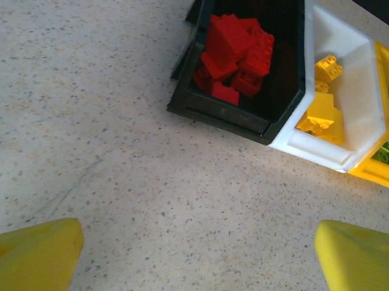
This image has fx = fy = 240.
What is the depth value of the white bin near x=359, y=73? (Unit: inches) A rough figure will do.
It's 13 in away.
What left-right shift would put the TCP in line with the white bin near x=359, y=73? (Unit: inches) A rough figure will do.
Looks like 9 in right.
